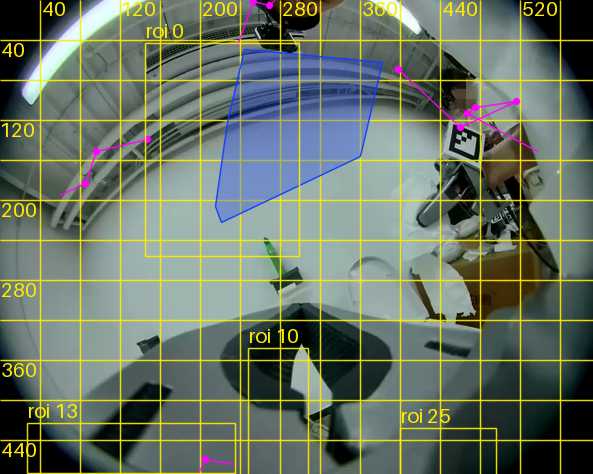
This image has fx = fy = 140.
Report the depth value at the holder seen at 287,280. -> approx. 79.6 centimetres
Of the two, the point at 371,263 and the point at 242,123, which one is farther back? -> the point at 242,123
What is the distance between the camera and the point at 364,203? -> approx. 97.1 centimetres
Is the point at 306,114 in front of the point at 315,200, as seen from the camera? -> no
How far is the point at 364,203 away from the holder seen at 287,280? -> approx. 76.8 centimetres
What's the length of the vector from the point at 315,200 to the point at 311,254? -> approx. 37.2 centimetres
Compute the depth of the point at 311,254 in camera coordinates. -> approx. 85.0 centimetres
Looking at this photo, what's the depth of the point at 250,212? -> approx. 88.0 centimetres
